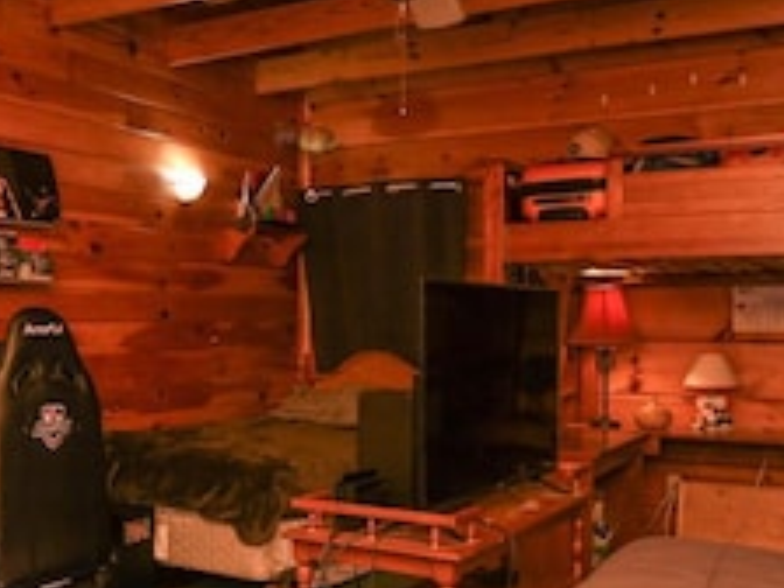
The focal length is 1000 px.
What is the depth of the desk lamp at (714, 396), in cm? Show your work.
Endpoints: (710, 350), (711, 434)
Physical size ≈ 39.4 cm
Size in pixels = sqrt((711 - 710)^2 + (434 - 350)^2) = 84 px
Depth = focal length * physical size / size in pixels = 1000 * 39.4 / 84 = 469.0 cm
